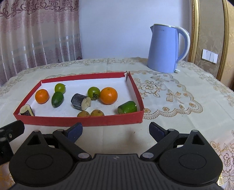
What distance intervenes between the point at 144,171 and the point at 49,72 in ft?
1.886

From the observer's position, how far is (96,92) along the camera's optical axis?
10.48 inches

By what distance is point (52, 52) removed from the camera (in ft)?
2.856

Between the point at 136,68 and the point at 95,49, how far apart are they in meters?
0.863

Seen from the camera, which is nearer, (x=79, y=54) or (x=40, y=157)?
(x=40, y=157)

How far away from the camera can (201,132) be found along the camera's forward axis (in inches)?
7.04

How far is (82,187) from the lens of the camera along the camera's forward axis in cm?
3.3

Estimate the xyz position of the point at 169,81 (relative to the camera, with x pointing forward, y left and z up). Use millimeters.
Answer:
(385, -206, 63)

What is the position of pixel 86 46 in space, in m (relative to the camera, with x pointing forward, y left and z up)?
(1.178, 0.351, 0.602)

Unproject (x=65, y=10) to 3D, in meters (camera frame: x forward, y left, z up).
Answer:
(0.815, 0.553, 0.949)

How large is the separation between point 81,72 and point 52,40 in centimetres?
75.2

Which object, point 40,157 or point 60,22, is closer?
point 40,157

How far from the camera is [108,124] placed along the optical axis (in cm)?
20.6

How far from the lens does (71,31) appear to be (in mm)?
1045

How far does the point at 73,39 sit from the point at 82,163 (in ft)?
4.574

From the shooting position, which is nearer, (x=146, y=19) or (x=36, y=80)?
(x=36, y=80)

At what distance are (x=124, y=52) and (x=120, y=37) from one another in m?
0.160

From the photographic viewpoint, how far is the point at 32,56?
0.732 meters

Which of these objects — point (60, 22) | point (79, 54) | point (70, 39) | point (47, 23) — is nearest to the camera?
point (47, 23)

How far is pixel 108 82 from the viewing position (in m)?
0.347

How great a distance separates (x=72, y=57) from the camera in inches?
46.26

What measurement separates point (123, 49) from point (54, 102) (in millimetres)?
990

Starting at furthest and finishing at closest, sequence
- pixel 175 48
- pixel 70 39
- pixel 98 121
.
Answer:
pixel 70 39
pixel 175 48
pixel 98 121
